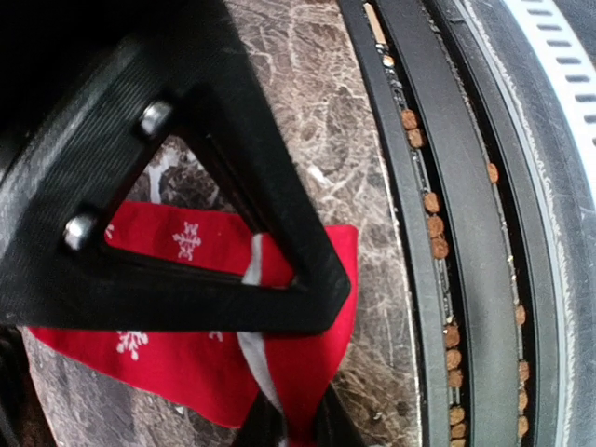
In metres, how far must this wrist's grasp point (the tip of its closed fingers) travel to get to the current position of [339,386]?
0.02

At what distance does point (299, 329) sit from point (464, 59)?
13.1cm

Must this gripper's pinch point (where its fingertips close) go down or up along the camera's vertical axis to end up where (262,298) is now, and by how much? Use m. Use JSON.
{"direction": "up", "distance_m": 0.039}

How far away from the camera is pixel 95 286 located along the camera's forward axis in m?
0.04

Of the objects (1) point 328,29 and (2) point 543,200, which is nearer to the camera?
(2) point 543,200

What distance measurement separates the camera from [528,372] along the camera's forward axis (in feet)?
0.31

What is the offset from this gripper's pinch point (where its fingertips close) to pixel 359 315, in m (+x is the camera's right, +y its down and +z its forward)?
(0.022, -0.022, 0.017)

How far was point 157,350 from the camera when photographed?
0.12 metres

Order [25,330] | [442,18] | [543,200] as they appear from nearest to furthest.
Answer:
1. [543,200]
2. [442,18]
3. [25,330]

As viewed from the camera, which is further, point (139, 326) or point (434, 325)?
point (434, 325)

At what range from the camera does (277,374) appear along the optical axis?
0.265 feet

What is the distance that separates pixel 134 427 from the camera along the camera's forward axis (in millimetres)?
119

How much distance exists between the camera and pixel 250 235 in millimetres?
119

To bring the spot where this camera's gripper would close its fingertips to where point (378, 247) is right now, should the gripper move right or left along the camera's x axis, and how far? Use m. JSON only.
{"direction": "right", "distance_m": 0.029}

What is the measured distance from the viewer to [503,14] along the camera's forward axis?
111mm

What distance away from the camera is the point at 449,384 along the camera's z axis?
4.00 inches

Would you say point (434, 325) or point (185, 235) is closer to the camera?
point (434, 325)

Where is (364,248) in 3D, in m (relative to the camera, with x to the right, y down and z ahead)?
(0.027, 0.009, 0.113)

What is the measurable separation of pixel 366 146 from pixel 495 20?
0.10 m

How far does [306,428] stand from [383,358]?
4.2 cm

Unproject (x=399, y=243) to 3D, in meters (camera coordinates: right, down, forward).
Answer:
(0.040, 0.007, 0.110)

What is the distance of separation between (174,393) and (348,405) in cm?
7.2

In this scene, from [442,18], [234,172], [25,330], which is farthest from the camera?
[25,330]

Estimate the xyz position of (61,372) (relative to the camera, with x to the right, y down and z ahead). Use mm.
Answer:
(-127, 82, 133)

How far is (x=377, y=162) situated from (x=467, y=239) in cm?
4.5

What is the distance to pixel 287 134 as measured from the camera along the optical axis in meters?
0.13

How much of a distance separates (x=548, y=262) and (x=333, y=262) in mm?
91
